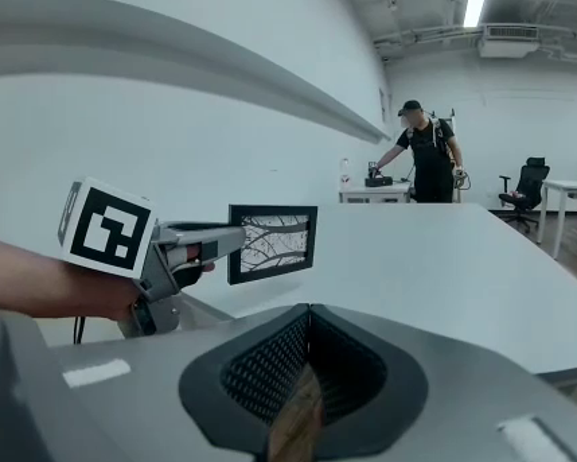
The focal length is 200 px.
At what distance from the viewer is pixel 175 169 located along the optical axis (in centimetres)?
63.9

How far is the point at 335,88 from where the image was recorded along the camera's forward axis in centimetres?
121.2

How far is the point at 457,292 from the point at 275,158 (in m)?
0.974

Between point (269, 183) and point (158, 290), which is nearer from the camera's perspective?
point (158, 290)

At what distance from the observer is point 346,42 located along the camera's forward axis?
138.1 centimetres

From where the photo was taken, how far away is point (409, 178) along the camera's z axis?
3138 mm

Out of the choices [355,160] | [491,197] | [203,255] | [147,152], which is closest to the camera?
[203,255]

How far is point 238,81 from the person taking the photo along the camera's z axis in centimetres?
78.2

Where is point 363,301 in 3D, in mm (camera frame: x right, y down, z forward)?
(122, 118, 319)

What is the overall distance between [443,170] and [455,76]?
2657mm

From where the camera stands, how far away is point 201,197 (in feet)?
2.393

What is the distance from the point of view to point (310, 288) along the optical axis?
379 mm

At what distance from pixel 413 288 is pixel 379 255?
153 mm

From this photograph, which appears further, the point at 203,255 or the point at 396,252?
the point at 396,252

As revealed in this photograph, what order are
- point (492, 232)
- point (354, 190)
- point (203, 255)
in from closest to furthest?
point (203, 255)
point (492, 232)
point (354, 190)

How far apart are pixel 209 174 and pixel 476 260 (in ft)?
2.847

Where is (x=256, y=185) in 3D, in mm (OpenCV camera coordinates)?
(-155, -214, 947)

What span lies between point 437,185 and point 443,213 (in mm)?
1042

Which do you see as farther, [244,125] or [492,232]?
[244,125]

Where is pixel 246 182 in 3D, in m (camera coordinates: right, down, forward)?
(-0.190, -0.215, 0.898)

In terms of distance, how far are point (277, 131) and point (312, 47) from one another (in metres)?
0.606

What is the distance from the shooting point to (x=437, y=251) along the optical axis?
16.62 inches

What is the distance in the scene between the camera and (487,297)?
236mm
